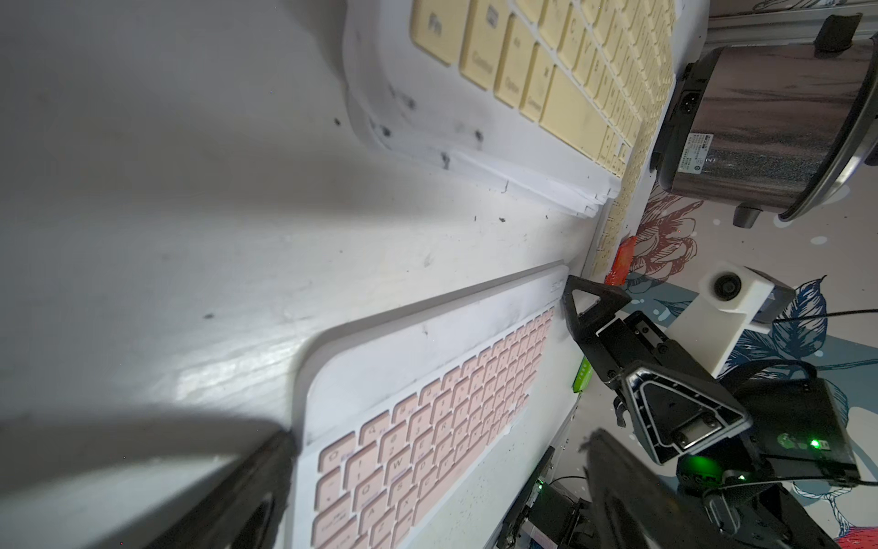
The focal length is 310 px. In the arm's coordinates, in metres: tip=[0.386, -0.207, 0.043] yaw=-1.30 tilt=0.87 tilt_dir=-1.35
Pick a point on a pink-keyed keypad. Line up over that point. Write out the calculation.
Pink-keyed keypad: at (388, 470)
Spot straight below the gripper: (379, 393)
Gap right in the picture ≈ -0.002 m
Gap up in the picture ≈ -0.043 m
Picture right, in the arm's axes = (cos(yaw), sin(yaw)) = (cos(-1.30), sin(-1.30)) = (0.267, -0.964)
Picture up, in the arm's axes = (-sin(yaw), cos(yaw)) = (0.964, 0.267)
Move = gap right * picture right + gap up * picture up = -0.002 * (0.267, -0.964) + (-0.043) * (0.964, 0.267) = (-0.042, -0.010) m
Target = tip + move = (0.386, -0.207) + (-0.042, -0.010) = (0.344, -0.217) m
Length of the move = sqrt((-0.042)^2 + (-0.010)^2) = 0.043 m
Lined up to begin with (within 0.02 m)? 0.043 >= 0.02, so no
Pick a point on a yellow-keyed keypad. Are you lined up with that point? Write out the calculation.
Yellow-keyed keypad: at (541, 61)
Spot straight below the gripper: (379, 393)
Gap right in the picture ≈ 0.060 m
Gap up in the picture ≈ 0.096 m
Picture right, in the arm's axes = (cos(yaw), sin(yaw)) = (cos(-1.30), sin(-1.30)) = (0.267, -0.964)
Picture up, in the arm's axes = (-sin(yaw), cos(yaw)) = (0.964, 0.267)
Move = gap right * picture right + gap up * picture up = 0.060 * (0.267, -0.964) + 0.096 * (0.964, 0.267) = (0.109, -0.032) m
Target = tip + move = (0.386, -0.207) + (0.109, -0.032) = (0.495, -0.239) m
Length of the move = sqrt(0.109^2 + (-0.032)^2) = 0.114 m
Lined up (within 0.02 m)? 0.114 >= 0.02, so no
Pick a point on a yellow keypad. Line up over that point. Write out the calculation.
Yellow keypad: at (434, 27)
Spot straight below the gripper: (379, 393)
Gap right in the picture ≈ 0.011 m
Gap up in the picture ≈ 0.099 m
Picture right, in the arm's axes = (cos(yaw), sin(yaw)) = (cos(-1.30), sin(-1.30)) = (0.267, -0.964)
Picture up, in the arm's axes = (-sin(yaw), cos(yaw)) = (0.964, 0.267)
Move = gap right * picture right + gap up * picture up = 0.011 * (0.267, -0.964) + 0.099 * (0.964, 0.267) = (0.098, 0.016) m
Target = tip + move = (0.386, -0.207) + (0.098, 0.016) = (0.484, -0.191) m
Length of the move = sqrt(0.098^2 + 0.016^2) = 0.099 m
Lined up to begin with (within 0.02 m)? 0.099 >= 0.02, so no
